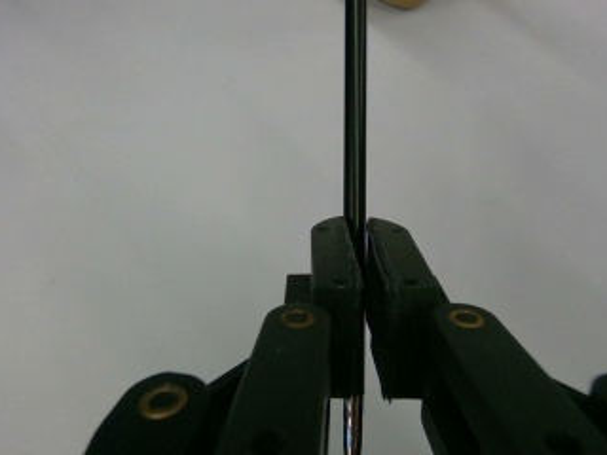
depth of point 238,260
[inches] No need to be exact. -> About 8 inches
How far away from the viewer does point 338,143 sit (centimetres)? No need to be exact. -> About 21 centimetres
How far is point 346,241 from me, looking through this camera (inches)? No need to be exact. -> About 3 inches
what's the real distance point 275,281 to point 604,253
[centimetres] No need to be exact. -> About 15 centimetres
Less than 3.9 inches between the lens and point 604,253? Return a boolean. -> False
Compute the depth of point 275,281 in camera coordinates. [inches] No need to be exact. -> About 8 inches
